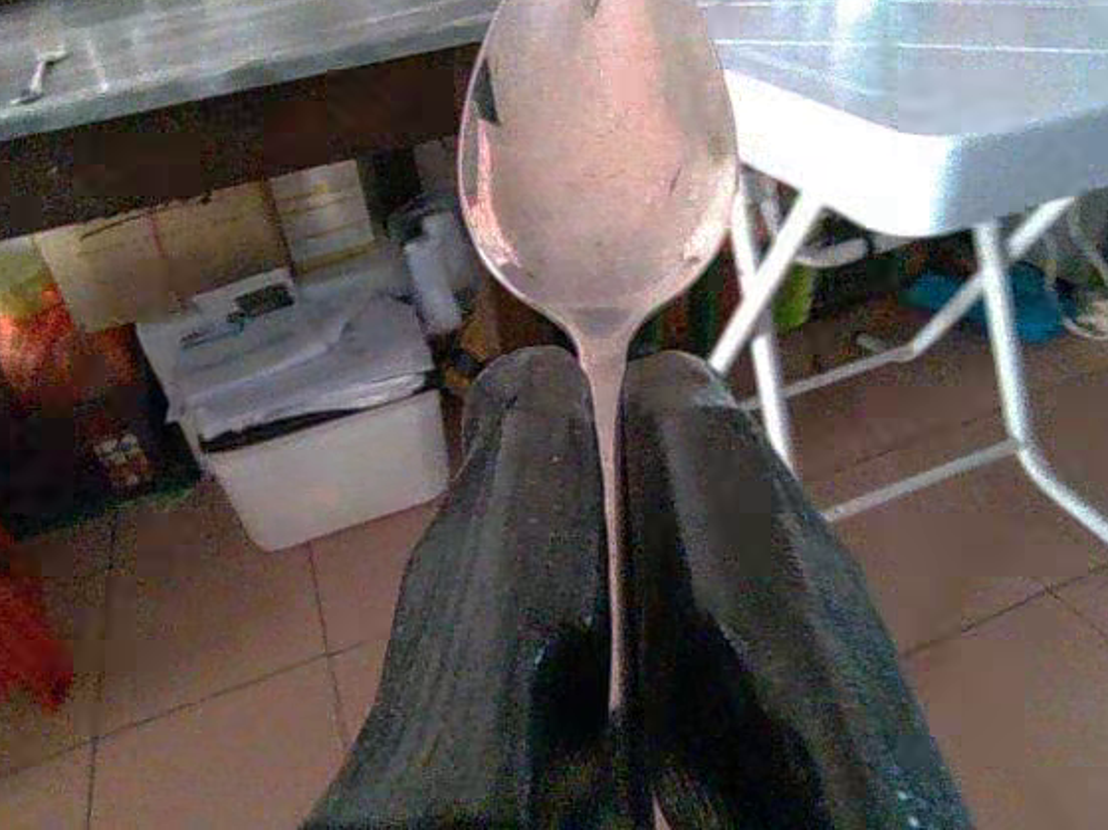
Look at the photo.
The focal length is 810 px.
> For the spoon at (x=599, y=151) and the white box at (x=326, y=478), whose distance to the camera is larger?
Probably the white box.
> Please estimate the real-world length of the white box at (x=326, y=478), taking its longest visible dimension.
Estimated 285mm.
